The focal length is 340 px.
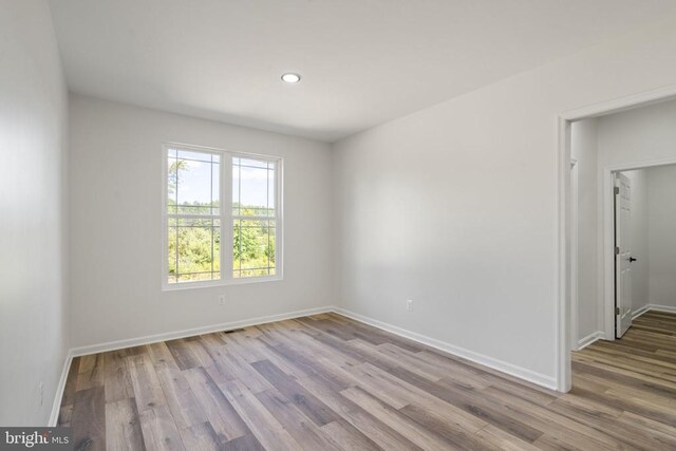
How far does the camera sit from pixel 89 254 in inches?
137

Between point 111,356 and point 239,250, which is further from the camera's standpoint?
point 239,250

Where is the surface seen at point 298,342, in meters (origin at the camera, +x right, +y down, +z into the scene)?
(-0.45, 1.32, 3.82)

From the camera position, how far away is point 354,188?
4875 mm

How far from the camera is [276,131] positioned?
4691mm

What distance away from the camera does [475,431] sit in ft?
7.00

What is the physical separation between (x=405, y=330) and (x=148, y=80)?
3728mm

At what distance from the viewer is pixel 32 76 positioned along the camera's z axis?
1.67 meters

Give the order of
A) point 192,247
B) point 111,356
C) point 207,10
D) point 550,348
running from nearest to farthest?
point 207,10, point 550,348, point 111,356, point 192,247

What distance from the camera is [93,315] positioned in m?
3.47

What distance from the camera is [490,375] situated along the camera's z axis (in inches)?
116

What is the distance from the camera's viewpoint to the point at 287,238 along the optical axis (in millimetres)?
4898

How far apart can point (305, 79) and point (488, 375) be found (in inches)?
122

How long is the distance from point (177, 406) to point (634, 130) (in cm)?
509

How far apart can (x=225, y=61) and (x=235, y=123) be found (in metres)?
1.62

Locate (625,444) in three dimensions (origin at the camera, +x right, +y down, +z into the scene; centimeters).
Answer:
(170, 129, 200)

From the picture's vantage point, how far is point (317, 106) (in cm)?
373

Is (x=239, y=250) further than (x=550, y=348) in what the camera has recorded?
Yes

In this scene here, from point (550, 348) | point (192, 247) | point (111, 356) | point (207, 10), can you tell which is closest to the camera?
point (207, 10)

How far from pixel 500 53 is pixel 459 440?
273 centimetres

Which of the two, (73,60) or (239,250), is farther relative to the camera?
(239,250)

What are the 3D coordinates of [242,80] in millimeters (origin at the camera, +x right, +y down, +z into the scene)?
(-875, -1324, 3094)

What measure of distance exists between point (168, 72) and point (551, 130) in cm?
325
